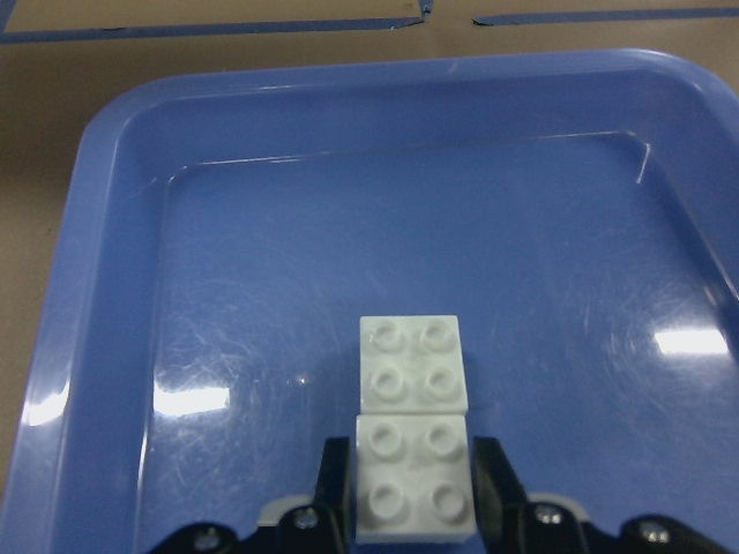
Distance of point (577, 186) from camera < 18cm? no
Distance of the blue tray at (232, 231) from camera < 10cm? no
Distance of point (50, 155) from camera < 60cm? yes
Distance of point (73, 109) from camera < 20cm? no
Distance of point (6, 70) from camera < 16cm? no
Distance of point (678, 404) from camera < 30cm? yes
